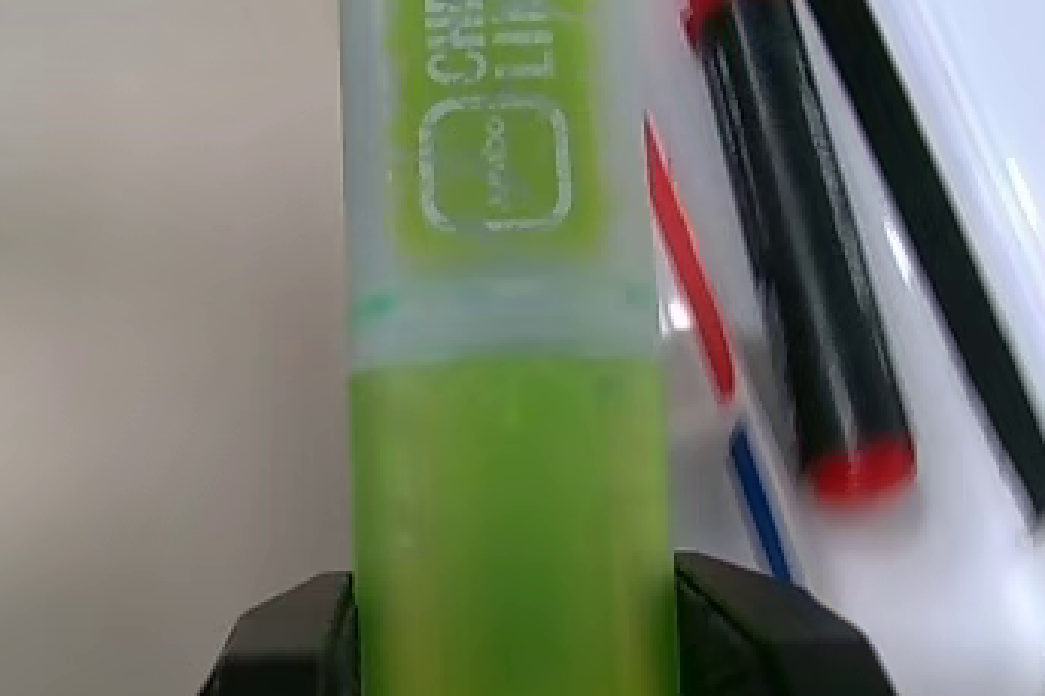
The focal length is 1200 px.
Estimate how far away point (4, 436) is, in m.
0.20
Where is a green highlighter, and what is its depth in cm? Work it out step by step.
Pixel: (508, 351)
Edges: (349, 295), (656, 283)
Apparent span = √((656 - 349)² + (295 - 283)²) = 307 px
Real span ≈ 2.4 cm
Distance = focal length · real span / apparent span = 1200 · 2.4 / 307 = 9.4 cm
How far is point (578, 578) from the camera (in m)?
0.09
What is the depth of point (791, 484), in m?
0.19
